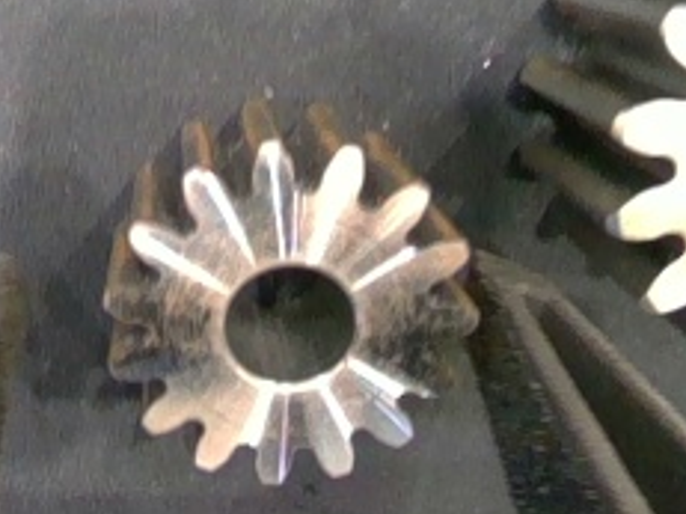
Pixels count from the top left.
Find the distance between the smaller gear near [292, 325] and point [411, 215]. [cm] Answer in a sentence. A string stretched from the smaller gear near [292, 325] to point [411, 215] would measure 2.0 cm.
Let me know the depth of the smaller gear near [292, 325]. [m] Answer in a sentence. The distance from the camera to the smaller gear near [292, 325] is 0.113 m.
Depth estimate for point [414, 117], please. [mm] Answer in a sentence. The camera sees point [414, 117] at a depth of 129 mm.
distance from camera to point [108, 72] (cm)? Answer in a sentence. The range from the camera to point [108, 72] is 12.0 cm.
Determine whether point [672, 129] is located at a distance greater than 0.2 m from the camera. no
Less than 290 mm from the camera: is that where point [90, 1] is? yes
